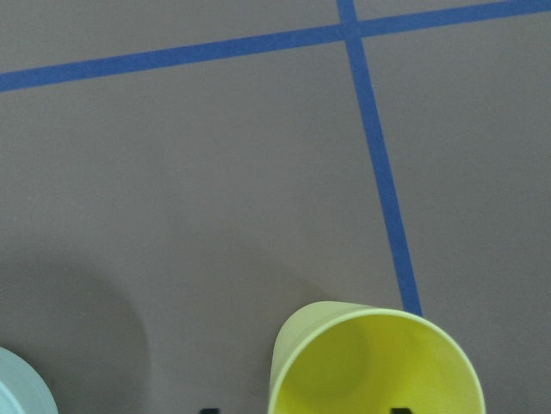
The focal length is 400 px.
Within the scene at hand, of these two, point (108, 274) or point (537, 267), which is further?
point (537, 267)

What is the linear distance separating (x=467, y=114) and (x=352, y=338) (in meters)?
0.14

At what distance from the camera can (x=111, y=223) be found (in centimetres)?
20.9

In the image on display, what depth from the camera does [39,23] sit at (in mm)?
213

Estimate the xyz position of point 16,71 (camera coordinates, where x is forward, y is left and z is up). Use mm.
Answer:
(210, 137, 73)

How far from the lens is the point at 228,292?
21.3 cm

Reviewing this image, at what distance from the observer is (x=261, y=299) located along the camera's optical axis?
0.21 meters

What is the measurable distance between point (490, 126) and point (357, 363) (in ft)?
0.51

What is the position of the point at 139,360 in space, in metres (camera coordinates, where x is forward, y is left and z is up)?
(0.206, 0.070, -0.078)

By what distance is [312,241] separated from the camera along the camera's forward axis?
21.9cm

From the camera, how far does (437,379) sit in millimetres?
169

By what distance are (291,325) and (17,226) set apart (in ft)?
0.49

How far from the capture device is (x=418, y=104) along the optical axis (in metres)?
0.23

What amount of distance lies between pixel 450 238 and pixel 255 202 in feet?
0.37

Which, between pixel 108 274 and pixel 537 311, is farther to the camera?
pixel 537 311

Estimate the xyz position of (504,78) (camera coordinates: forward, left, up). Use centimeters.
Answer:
(23.7, -13.6, 7.8)

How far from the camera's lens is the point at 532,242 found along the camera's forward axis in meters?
0.23

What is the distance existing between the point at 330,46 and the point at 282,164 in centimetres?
7.4

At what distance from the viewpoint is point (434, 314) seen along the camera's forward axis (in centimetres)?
22.3

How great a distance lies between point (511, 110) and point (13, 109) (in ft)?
0.91
